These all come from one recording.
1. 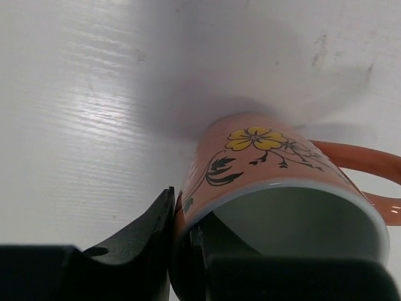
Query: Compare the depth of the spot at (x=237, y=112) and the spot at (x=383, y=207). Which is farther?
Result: The spot at (x=237, y=112).
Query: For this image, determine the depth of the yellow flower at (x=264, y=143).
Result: 11.7 centimetres.
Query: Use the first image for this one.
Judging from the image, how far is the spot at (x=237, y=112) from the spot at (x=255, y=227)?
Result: 7.5 centimetres.
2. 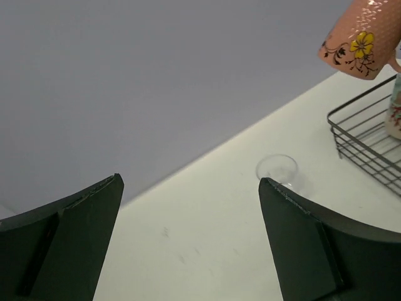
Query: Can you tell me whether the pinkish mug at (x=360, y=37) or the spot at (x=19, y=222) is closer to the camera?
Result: The spot at (x=19, y=222).
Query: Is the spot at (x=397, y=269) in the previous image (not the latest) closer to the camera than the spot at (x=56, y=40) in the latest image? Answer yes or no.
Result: Yes.
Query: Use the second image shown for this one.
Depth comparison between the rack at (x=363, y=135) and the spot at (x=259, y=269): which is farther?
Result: The rack at (x=363, y=135).
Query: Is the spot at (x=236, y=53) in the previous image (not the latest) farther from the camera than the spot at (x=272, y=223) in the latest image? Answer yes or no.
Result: Yes.
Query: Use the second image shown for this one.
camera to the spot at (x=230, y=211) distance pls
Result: 57.7 centimetres.
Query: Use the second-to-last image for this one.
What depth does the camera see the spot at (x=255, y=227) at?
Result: 15.6 centimetres.
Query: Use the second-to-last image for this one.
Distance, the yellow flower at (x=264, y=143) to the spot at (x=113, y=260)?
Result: 7.5 centimetres.
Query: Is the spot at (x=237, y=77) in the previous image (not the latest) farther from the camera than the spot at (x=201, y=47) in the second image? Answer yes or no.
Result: No.
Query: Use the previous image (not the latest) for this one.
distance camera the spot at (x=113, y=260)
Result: 6.1 centimetres.
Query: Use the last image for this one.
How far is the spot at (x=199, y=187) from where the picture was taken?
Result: 66.8 centimetres.
